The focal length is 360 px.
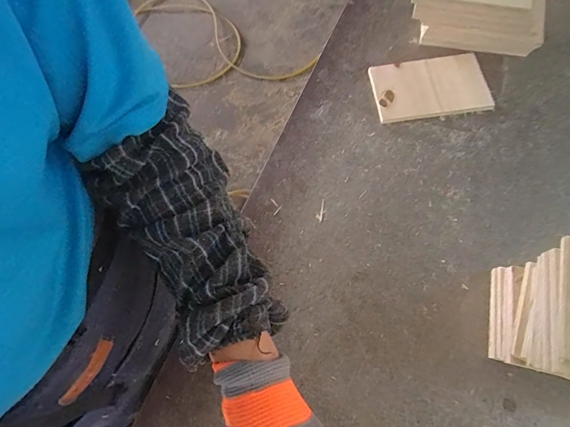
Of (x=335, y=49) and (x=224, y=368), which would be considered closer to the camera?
(x=224, y=368)

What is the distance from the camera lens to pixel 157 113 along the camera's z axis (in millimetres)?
297

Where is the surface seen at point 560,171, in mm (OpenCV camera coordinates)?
(430, -66, 565)

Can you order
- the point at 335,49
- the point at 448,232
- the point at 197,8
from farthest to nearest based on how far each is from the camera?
the point at 197,8 > the point at 335,49 > the point at 448,232

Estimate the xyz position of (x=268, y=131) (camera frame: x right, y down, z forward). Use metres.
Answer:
(-0.072, -0.350, 1.542)

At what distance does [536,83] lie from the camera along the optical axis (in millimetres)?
650

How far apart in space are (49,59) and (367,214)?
43.6cm

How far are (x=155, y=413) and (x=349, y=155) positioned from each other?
0.46 m

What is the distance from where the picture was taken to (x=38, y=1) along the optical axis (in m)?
0.20

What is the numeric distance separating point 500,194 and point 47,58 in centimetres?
57.9

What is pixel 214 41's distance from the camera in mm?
1734

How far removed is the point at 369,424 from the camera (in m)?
0.44

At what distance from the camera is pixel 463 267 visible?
20.04 inches

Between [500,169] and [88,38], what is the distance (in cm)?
57.2

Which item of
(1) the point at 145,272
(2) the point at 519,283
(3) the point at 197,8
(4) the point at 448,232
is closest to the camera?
(1) the point at 145,272

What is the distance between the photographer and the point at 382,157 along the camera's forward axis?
585mm

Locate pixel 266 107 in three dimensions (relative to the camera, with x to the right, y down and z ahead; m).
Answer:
(-0.083, -0.480, 1.628)

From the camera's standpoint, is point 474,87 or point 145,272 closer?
point 145,272

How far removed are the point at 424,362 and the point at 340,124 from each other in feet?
1.25

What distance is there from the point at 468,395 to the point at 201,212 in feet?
1.32

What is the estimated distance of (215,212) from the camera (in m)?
0.30

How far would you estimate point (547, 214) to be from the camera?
0.53m

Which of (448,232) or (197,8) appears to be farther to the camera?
(197,8)
